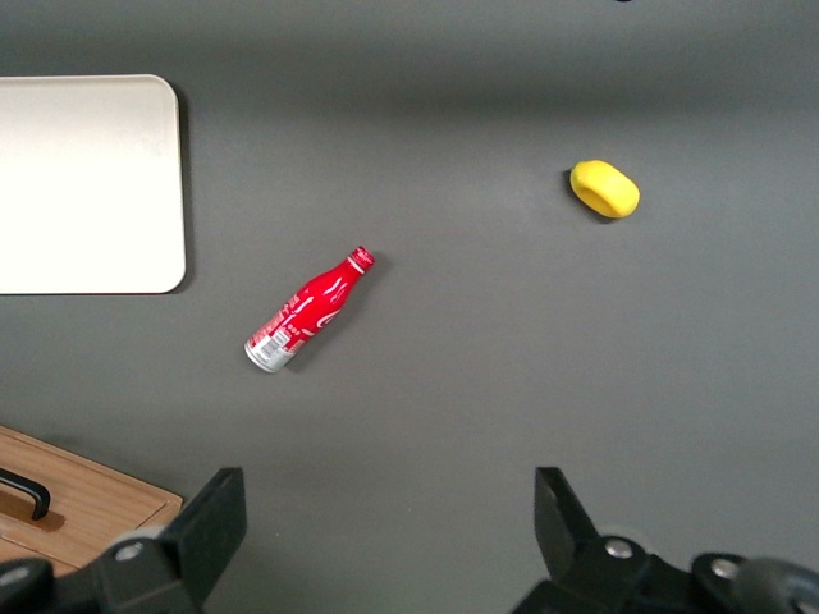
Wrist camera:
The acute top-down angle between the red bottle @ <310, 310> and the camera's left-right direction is 44 degrees.
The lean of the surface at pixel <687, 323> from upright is 90 degrees.
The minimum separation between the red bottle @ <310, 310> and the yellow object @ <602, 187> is 9.8 in.
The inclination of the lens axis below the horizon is 86 degrees.
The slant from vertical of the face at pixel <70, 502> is 6 degrees.
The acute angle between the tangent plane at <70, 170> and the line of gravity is 90 degrees.
